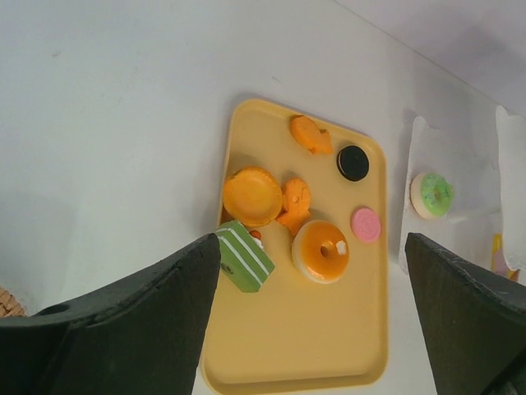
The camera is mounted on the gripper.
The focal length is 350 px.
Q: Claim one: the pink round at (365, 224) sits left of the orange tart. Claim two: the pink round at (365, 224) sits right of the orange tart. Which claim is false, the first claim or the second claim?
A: the first claim
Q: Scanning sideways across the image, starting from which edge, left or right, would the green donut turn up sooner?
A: right
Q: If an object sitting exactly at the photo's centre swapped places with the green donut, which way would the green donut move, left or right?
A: left
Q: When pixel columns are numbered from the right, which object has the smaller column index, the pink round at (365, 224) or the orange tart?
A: the pink round
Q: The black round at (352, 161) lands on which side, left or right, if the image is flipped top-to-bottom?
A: right
